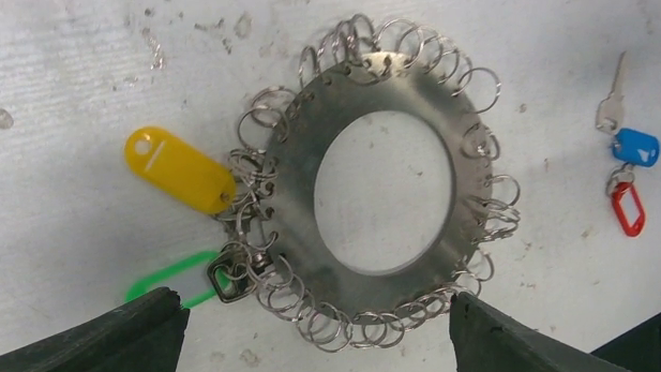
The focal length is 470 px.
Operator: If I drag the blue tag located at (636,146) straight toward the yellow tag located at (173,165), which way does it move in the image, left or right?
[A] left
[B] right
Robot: [A]
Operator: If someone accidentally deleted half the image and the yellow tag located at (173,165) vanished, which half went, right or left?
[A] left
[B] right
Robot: [A]
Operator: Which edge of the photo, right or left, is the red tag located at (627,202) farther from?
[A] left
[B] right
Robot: [A]
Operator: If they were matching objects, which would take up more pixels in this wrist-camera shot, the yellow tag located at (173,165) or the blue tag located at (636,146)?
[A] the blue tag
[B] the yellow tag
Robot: [B]
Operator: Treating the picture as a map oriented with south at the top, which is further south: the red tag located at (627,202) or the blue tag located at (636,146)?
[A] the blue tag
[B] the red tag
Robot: [A]
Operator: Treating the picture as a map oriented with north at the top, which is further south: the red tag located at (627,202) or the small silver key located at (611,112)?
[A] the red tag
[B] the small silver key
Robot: [A]
